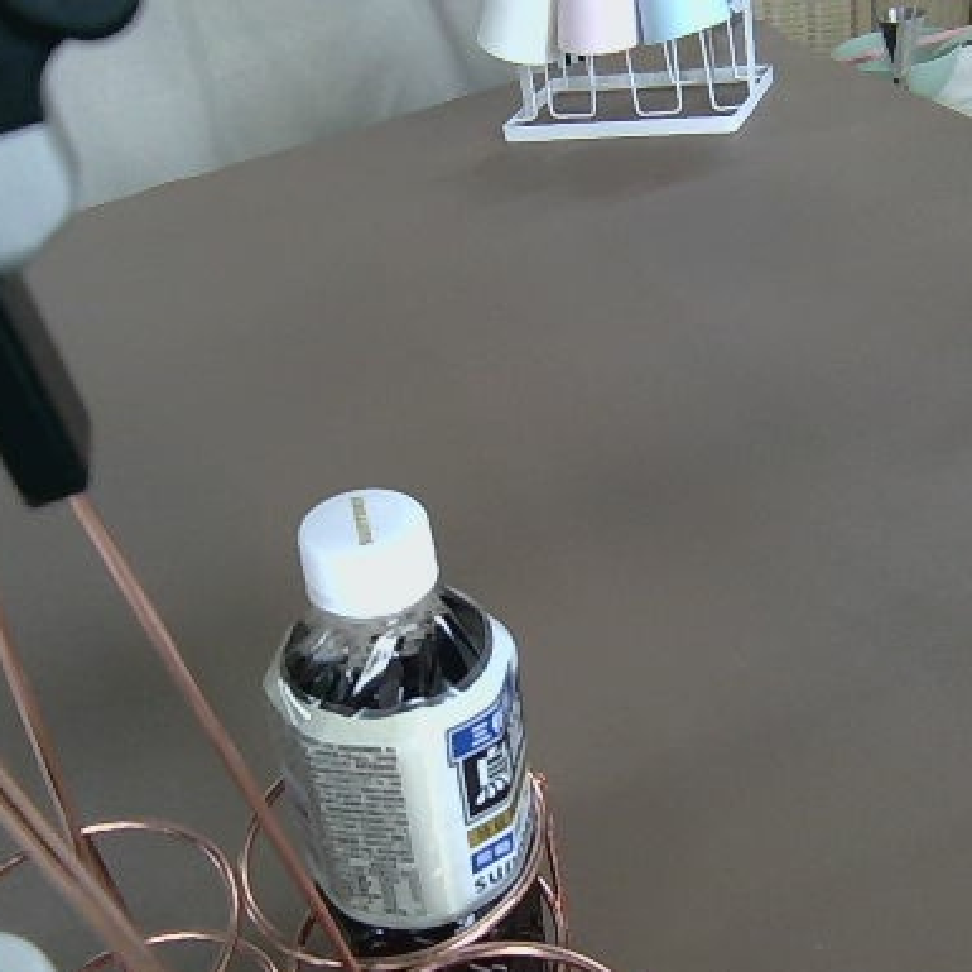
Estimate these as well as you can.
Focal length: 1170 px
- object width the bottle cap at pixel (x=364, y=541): 0.03m
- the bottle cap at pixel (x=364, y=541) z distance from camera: 0.25m
